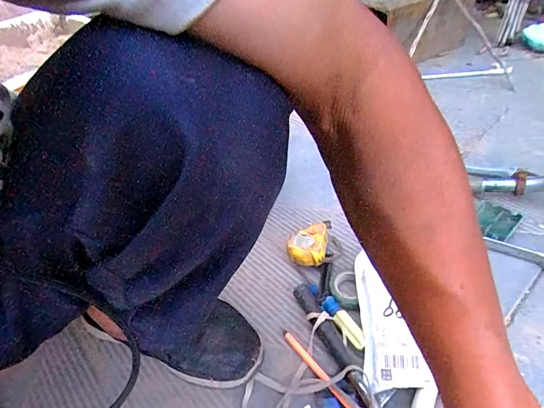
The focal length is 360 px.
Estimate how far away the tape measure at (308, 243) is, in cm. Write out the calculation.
Edges: (311, 224), (311, 266)
Actual size ≈ 6.5 cm
Size in the image = 266 − 224 = 42 px
Distance = focal length × actual size / size in the image = 360 × 6.5 / 42 = 55.7 cm
